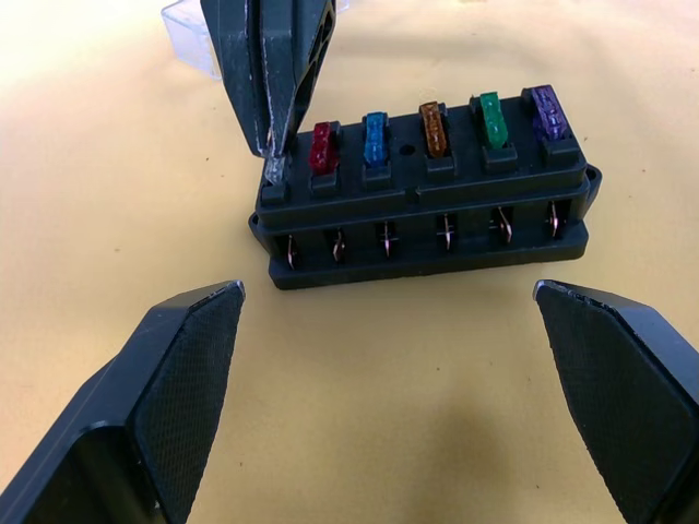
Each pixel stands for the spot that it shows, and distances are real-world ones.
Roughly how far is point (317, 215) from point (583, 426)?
8.2cm

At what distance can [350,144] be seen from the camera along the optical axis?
0.13 metres

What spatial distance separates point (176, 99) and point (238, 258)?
0.10 m

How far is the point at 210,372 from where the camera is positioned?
8.0cm

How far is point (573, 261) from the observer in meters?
0.14

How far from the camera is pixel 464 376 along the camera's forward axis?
0.11 m

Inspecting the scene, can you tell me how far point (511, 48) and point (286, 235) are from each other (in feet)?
0.51

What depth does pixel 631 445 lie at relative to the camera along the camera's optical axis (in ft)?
0.22

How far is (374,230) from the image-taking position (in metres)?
0.12

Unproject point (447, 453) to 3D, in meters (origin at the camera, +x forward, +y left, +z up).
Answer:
(0.104, -0.024, -0.048)

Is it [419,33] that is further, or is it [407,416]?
[419,33]

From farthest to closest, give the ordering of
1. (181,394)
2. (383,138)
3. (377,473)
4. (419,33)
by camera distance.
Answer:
(419,33) → (383,138) → (377,473) → (181,394)

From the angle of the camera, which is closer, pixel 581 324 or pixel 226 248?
pixel 581 324

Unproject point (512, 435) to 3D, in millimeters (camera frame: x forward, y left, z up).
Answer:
(104, -40, -44)

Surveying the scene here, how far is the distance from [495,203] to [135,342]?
9.6 centimetres

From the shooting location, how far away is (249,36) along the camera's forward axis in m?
0.11

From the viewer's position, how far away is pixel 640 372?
0.213ft

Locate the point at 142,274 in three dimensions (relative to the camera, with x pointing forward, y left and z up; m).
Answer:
(0.143, 0.069, -0.006)

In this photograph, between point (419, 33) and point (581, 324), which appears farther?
point (419, 33)

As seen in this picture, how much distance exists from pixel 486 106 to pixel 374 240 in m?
0.05

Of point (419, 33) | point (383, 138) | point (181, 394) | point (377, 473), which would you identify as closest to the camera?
point (181, 394)

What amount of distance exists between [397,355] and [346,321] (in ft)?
0.06

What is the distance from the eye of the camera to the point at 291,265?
5.18 inches
